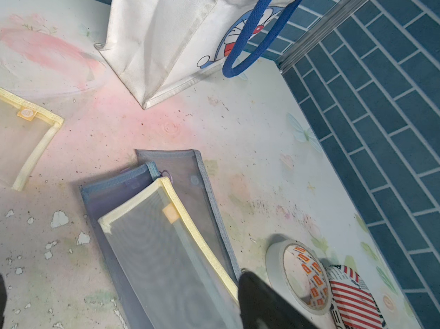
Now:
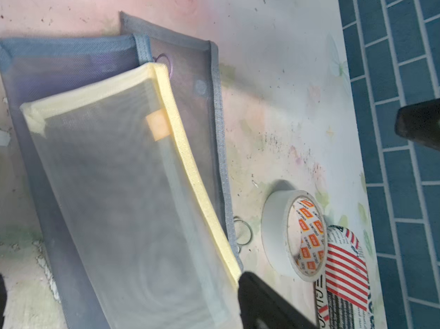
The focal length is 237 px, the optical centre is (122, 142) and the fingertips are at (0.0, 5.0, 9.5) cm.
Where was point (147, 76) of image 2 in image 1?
[158, 186]
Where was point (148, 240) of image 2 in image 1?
[179, 289]
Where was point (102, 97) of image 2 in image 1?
[136, 204]
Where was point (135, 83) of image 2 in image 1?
[152, 191]
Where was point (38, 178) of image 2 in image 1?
[110, 259]
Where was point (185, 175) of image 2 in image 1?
[195, 242]
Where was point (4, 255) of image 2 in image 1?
[96, 309]
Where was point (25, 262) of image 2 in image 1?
[108, 313]
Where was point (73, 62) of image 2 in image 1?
[117, 188]
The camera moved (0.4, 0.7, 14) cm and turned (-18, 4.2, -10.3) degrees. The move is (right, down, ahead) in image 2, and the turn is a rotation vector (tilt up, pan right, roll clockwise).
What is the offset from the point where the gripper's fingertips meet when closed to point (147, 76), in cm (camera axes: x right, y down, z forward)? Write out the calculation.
In image 1: (158, 186)
Lens distortion: small, but non-square pixels can throw off triangulation
Depth by eye ≈ 20.5 cm
Right of the camera ≈ 2.2 cm
Down from the camera ≈ -5.3 cm
From the fingertips = (right, down, depth) - fingertips = (2.2, -5.3, 20.5) - (0.0, 5.0, 9.5) = (2.2, -10.3, 11.0) cm
Between the fingers? no
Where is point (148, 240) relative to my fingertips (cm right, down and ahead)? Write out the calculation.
In image 1: (179, 289)
Lens distortion: small, but non-square pixels can throw off triangulation
Depth by eye ≈ 19.0 cm
Right of the camera ≈ 2.1 cm
Down from the camera ≈ 7.4 cm
From the fingertips = (right, down, depth) - fingertips = (2.1, 7.4, 19.0) - (0.0, 5.0, 9.5) = (2.1, 2.4, 9.5) cm
Between the fingers? no
